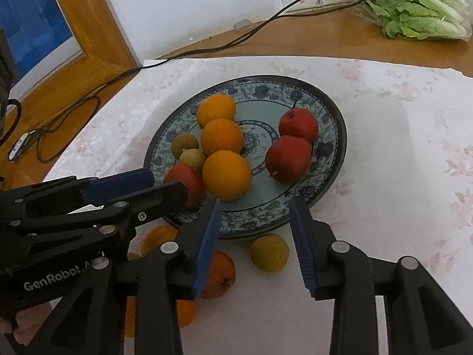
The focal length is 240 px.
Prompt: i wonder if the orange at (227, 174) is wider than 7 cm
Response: No

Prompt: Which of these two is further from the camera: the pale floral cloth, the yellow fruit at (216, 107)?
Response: yellow fruit

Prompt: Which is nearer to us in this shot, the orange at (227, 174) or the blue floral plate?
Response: orange

